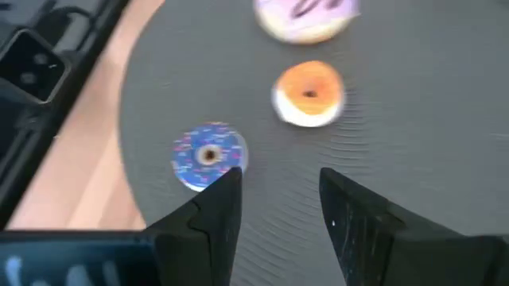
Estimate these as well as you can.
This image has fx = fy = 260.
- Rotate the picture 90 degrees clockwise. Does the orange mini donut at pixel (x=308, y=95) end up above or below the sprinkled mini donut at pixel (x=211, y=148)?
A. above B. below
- B
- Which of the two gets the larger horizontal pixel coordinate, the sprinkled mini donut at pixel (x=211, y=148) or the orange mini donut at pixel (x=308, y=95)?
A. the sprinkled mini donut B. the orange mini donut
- B
